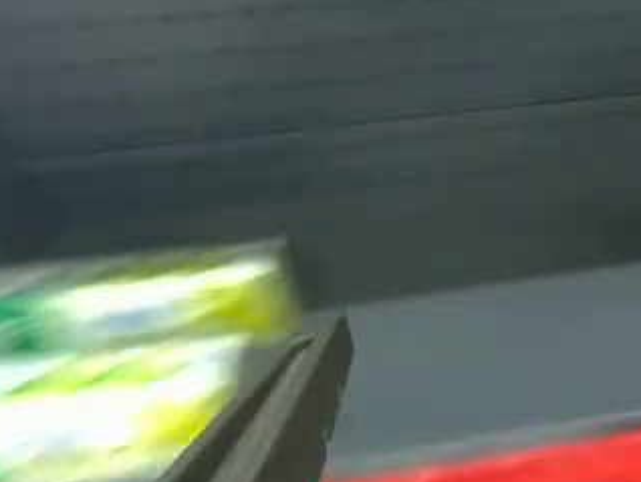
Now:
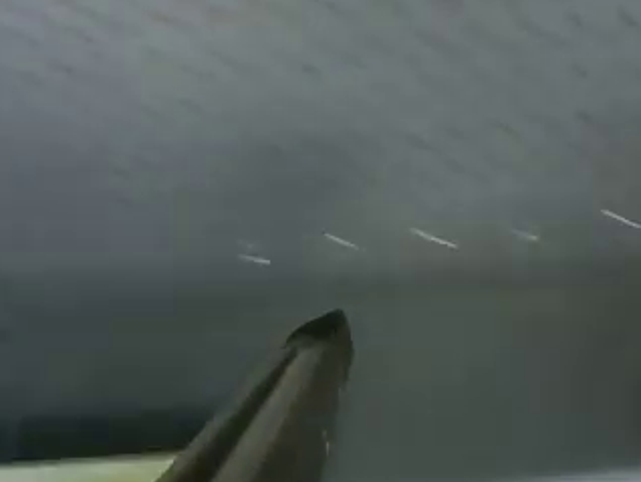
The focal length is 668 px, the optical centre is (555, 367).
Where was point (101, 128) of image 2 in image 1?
[147, 41]
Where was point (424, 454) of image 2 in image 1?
[415, 277]
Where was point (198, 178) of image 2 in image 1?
[221, 88]
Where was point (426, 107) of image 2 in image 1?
[406, 23]
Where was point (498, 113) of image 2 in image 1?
[462, 28]
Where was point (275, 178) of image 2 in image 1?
[284, 88]
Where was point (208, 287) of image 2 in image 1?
[219, 198]
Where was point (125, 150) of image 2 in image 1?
[164, 62]
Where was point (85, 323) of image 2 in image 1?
[110, 229]
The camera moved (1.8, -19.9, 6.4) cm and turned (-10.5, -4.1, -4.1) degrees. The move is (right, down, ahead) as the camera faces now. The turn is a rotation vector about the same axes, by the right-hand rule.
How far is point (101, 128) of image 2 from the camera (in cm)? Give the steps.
Match in image 1: (147, 41)
Lens distortion: small
Without the rotation = (147, 41) rotated by (10.5, 4.1, 4.1) degrees = (197, -140)
Parallax in y = -140 - 128 = -268 px
Pixels from centre = -140 - 367 = -507 px
Depth = (focal length × move down - pixels from centre × move ahead) / parallax = (668 × (-19.9) - (-507) × 6.4) / (-268) = (-13293.2 - (-3244.8)) / (-268) = -10048.4 / (-268) = 37.5 cm
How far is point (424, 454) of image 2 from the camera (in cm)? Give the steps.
Match in image 1: (415, 277)
Lens distortion: small
Without the rotation = (415, 277) rotated by (10.5, 4.1, 4.1) degrees = (471, 141)
Parallax in y = 141 - 454 = -313 px
Pixels from centre = 141 - 367 = -226 px
Depth = (focal length × move down - pixels from centre × move ahead) / parallax = (668 × (-19.9) - (-226) × 6.4) / (-313) = (-13293.2 - (-1446.4)) / (-313) = -11846.8 / (-313) = 37.8 cm
